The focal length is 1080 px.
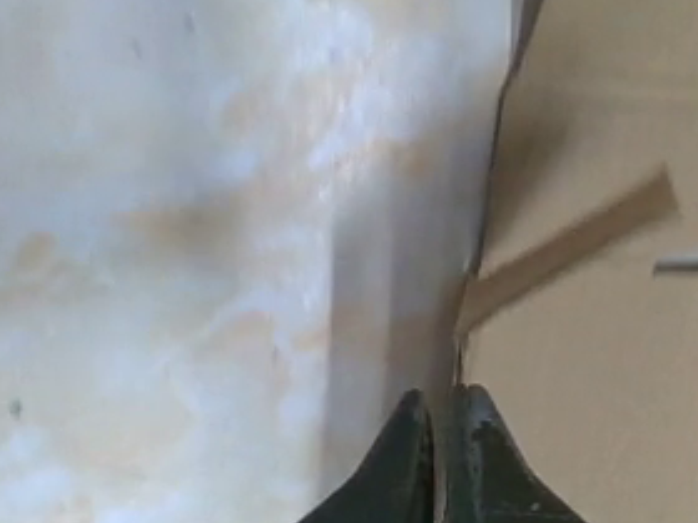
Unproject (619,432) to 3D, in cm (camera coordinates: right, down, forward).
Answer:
(5.7, 3.6, 22.3)

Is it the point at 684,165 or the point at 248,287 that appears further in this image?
the point at 684,165

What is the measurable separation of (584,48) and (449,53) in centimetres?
2.6

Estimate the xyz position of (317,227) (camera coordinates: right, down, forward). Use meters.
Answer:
(-0.005, -0.006, 0.181)

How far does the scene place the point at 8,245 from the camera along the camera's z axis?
16.2cm

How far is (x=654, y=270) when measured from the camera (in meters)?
0.211

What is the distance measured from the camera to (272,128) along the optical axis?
17.1cm

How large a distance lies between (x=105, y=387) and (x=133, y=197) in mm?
32

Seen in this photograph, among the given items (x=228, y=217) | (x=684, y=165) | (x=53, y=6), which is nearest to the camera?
(x=53, y=6)

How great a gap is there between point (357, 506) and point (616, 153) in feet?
0.383

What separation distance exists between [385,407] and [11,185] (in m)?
0.079

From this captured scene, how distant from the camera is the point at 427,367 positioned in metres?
0.201

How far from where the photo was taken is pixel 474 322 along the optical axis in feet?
0.651

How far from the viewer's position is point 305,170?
6.93 inches

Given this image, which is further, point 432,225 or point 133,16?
point 432,225

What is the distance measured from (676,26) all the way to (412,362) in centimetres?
7.7

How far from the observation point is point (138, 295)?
0.173 meters

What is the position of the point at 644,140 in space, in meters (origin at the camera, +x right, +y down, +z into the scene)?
(0.056, -0.023, 0.198)

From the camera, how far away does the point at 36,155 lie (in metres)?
0.159

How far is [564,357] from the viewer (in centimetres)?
21.0

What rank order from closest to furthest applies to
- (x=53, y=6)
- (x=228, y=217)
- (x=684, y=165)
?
(x=53, y=6), (x=228, y=217), (x=684, y=165)

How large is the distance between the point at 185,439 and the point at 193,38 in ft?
0.223

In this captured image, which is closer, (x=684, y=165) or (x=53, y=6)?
(x=53, y=6)
